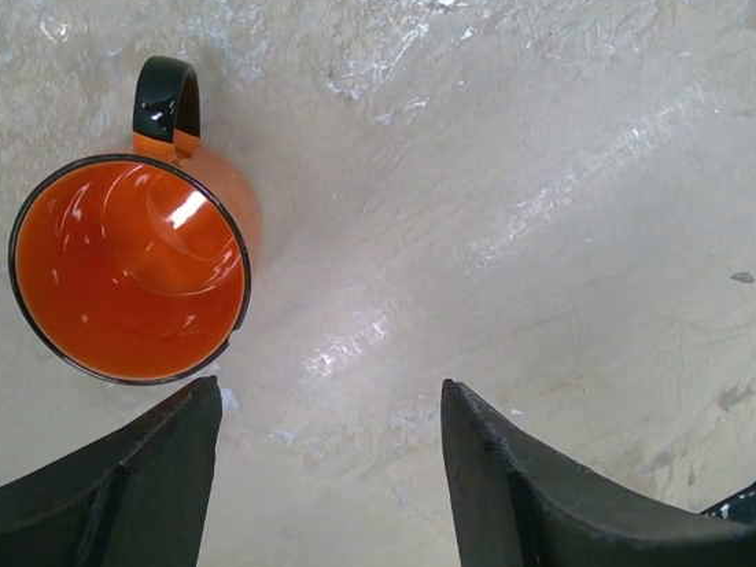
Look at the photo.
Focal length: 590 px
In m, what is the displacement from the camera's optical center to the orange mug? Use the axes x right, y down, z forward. (-0.111, -0.033, 0.289)
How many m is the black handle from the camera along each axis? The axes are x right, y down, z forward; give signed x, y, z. (-0.069, -0.071, 0.206)
